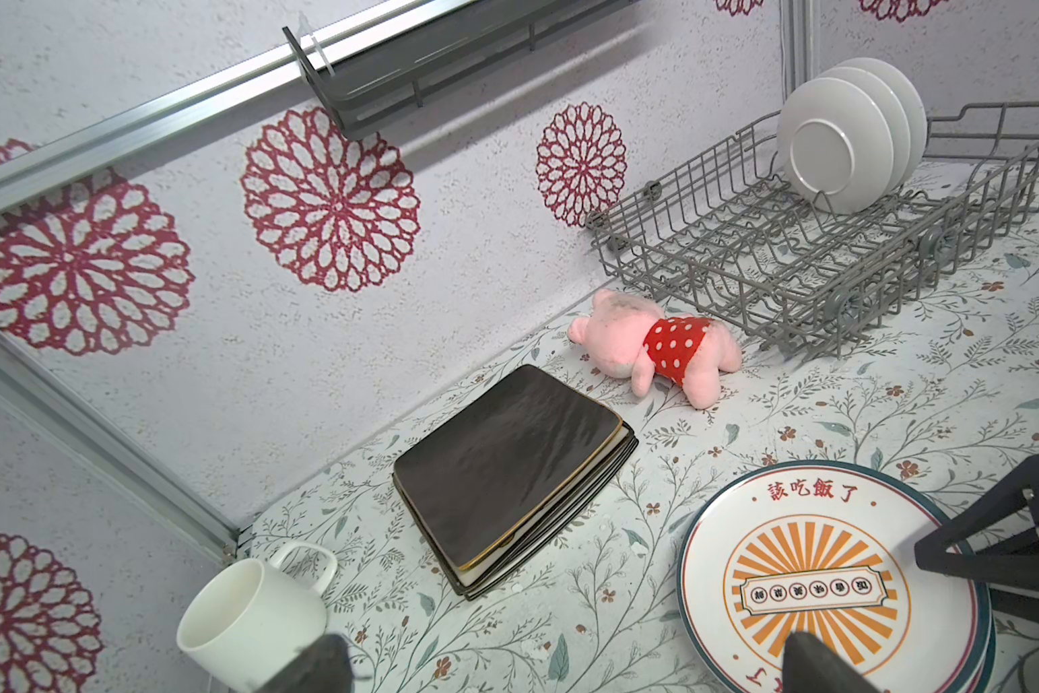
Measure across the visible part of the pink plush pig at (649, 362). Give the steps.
Actual span ≈ 9.1 cm
Endpoints: (639, 396), (665, 315)
Span in the image = √((665 − 639)² + (396 − 315)²) = 85 px
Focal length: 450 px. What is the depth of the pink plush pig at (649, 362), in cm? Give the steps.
Distance = focal length × actual span / span in the image = 450 × 9.1 / 85 = 48.2 cm
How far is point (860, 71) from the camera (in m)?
0.563
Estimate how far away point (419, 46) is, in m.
0.495
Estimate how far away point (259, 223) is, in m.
0.561
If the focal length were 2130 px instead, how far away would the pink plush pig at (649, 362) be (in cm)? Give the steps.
Distance = focal length × actual span / span in the image = 2130 × 9.1 / 85 = 228.0 cm
